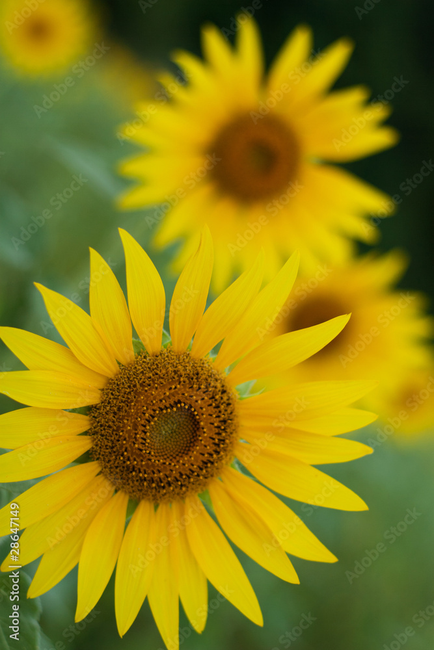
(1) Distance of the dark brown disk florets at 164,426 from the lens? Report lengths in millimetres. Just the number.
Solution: 428
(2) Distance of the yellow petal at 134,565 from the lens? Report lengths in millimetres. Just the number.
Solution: 424
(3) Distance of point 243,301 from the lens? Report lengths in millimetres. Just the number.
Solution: 412
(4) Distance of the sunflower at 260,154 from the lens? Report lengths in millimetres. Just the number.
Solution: 590
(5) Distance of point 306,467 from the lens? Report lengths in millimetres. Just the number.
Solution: 420
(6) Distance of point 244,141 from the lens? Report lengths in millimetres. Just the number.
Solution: 587
